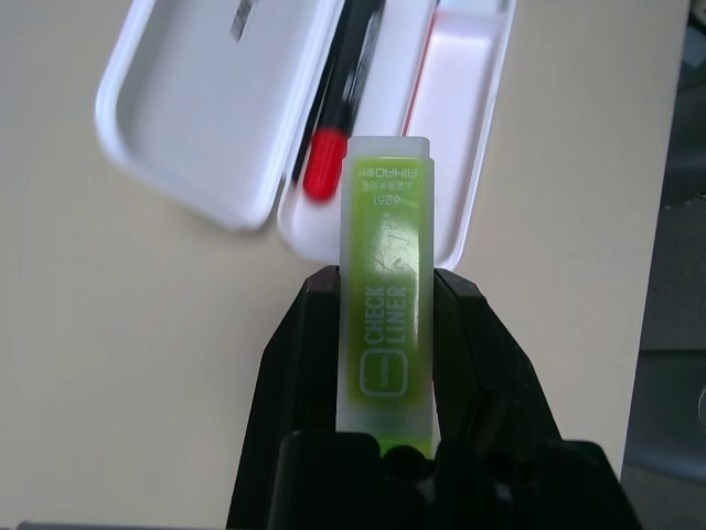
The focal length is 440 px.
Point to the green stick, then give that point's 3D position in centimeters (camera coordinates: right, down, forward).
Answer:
(386, 321), at (0.8, 1.3, 10.6)

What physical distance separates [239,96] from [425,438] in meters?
0.16

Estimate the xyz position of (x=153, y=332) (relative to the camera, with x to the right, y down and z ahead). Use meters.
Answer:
(-0.098, 0.032, 0.213)

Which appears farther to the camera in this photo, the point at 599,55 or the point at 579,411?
the point at 599,55

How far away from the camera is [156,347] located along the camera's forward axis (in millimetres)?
211

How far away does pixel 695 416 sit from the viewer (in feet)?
0.97

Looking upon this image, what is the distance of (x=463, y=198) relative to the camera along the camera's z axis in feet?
0.68

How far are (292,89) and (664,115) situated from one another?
17.9cm

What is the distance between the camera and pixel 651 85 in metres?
0.21

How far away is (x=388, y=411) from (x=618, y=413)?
0.419 ft

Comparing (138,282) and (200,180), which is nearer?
(200,180)

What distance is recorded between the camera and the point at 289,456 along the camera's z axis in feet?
0.20

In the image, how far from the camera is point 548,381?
0.18 metres

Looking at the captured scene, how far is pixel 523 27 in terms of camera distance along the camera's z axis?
22.5 cm

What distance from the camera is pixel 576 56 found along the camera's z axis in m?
0.22

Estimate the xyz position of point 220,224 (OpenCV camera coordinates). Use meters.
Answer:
(-0.067, -0.022, 0.219)

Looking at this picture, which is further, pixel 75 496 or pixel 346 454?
pixel 75 496

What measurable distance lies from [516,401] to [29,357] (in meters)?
0.24
